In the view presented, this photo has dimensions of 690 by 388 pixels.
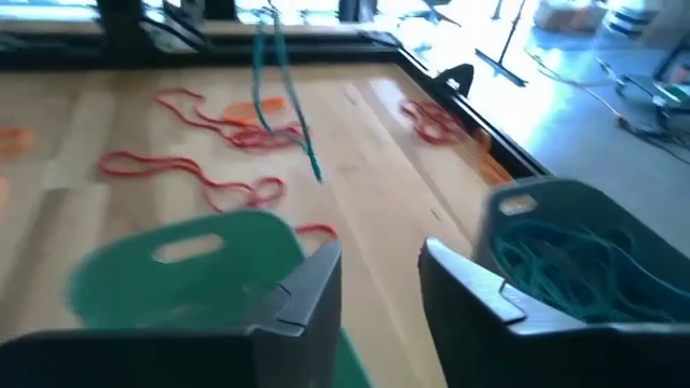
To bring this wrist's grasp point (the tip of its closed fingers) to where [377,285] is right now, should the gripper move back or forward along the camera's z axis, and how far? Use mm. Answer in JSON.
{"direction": "forward", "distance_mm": 131}

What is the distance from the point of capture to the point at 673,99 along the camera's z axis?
2.559 m

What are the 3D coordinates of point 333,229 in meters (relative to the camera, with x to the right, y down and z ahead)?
(-0.014, 0.026, 0.272)

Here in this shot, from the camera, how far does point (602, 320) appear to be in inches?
8.23

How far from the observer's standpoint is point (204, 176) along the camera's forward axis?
300mm

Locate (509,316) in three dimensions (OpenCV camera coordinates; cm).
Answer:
(2.8, 2.1, 6.1)

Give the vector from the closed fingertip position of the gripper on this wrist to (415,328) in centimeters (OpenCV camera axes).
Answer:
(3.0, 6.5, 11.0)

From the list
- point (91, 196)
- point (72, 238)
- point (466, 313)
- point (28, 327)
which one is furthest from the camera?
point (91, 196)

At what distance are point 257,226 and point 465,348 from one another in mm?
148

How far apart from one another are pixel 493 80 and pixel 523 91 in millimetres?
256

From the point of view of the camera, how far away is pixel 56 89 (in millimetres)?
374

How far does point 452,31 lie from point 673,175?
2.316m

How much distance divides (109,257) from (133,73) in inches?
13.50

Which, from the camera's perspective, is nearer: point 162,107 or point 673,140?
point 162,107

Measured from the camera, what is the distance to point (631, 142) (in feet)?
7.529

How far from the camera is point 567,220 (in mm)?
262

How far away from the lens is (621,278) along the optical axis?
0.716 ft

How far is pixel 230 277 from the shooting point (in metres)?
0.213

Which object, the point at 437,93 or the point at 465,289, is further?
the point at 437,93

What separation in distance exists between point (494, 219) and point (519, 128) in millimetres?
2328

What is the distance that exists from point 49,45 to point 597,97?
11.129 ft

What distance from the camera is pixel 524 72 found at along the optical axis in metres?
3.026

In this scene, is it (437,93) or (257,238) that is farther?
(437,93)

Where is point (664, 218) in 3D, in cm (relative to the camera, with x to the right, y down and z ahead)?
(157.3, 11.7, 174.1)

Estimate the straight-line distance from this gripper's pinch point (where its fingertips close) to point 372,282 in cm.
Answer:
13.8

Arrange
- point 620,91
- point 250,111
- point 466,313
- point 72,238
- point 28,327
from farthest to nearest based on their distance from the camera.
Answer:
point 620,91 > point 250,111 > point 72,238 > point 28,327 > point 466,313

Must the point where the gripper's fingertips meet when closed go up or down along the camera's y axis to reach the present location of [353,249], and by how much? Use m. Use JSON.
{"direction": "down", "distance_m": 0.022}
